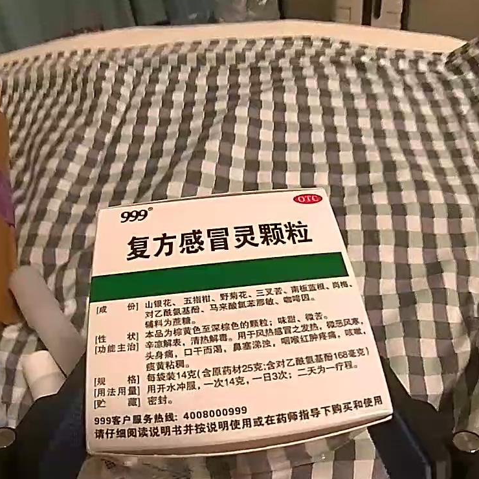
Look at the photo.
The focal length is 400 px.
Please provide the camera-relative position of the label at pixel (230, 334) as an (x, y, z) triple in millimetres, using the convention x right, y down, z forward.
-1, 20, 99
